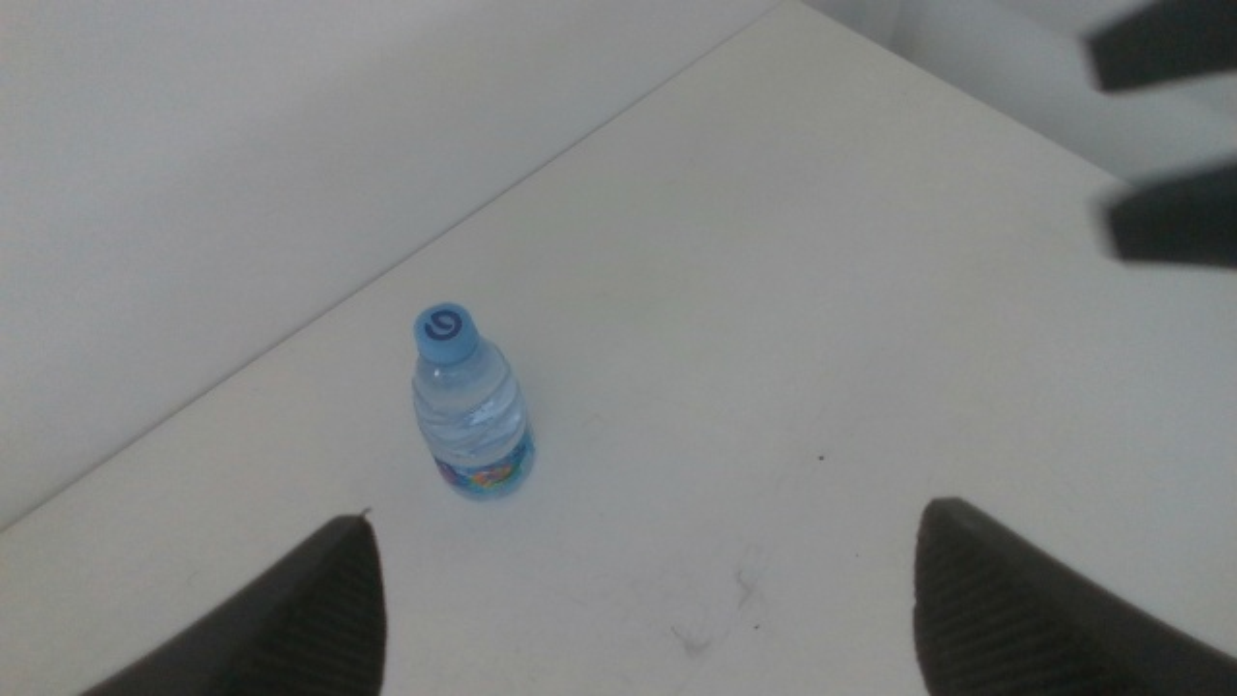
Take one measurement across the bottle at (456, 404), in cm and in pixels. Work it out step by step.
True size ≈ 6.0 cm
Endpoints: (417, 422), (515, 380)
Size in pixels = sqrt((515 - 417)^2 + (422 - 380)^2) = 107 px
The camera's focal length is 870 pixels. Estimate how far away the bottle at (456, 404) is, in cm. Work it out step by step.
Depth = focal length * true size / size in pixels = 870 * 6.0 / 107 = 48.8 cm
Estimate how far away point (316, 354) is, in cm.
66.4
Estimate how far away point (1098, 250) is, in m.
0.673
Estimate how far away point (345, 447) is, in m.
0.619
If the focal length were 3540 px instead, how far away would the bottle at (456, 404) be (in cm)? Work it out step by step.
Depth = focal length * true size / size in pixels = 3540 * 6.0 / 107 = 198.5 cm
